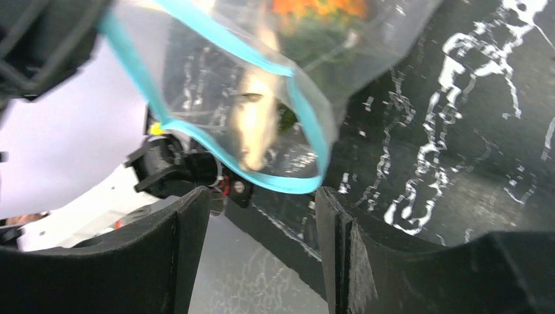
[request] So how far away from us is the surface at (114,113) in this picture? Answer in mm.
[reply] About 646 millimetres.
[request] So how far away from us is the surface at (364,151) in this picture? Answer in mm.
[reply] About 332 millimetres.
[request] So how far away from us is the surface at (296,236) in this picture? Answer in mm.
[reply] About 412 millimetres.
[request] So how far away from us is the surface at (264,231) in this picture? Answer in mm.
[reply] About 458 millimetres.
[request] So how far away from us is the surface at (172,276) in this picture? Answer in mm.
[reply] About 90 millimetres.
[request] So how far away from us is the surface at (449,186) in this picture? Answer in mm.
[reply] About 274 millimetres.
